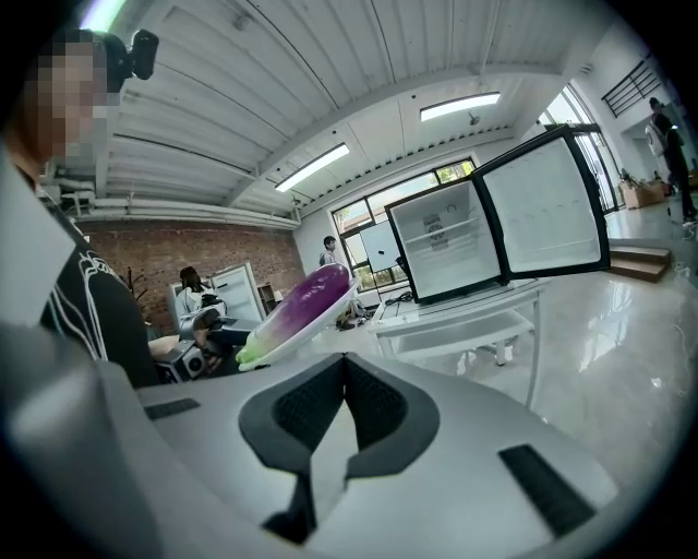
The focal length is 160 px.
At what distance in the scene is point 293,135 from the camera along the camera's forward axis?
1.51 meters

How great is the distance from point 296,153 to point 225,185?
1136 millimetres

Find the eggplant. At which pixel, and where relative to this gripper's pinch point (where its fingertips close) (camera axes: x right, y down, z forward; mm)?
[307,305], offset (-37, -24, 57)

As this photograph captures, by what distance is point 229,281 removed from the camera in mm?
1412

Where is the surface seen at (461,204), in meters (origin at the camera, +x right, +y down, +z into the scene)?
(0.510, -0.326, 0.634)

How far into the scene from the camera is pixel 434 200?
0.62m

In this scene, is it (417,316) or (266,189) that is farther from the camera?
(266,189)

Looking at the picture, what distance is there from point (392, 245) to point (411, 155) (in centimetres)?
177.9

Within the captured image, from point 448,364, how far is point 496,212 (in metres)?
1.14

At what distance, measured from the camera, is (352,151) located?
84.20 inches

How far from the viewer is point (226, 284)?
1387 mm

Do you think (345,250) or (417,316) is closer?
(417,316)

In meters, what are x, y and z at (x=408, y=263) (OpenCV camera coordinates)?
(0.230, -0.049, 0.627)

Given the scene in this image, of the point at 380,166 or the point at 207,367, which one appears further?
the point at 380,166

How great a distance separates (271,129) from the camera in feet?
4.26

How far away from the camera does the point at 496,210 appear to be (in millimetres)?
428

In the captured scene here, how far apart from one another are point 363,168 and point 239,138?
2.12m

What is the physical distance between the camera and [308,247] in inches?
141.71
